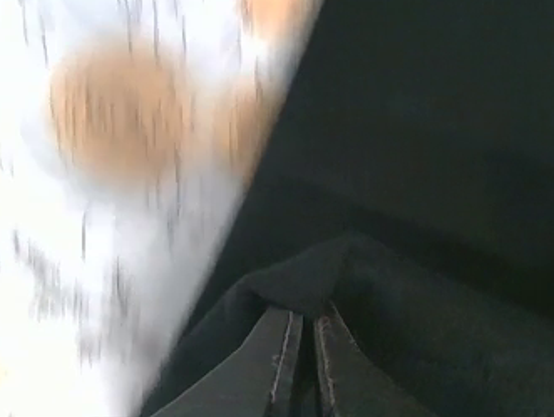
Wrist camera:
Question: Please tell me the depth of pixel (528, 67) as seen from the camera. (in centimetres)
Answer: 18.7 centimetres

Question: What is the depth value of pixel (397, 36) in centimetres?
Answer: 18.4 centimetres

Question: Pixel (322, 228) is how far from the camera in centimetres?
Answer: 19.8 centimetres

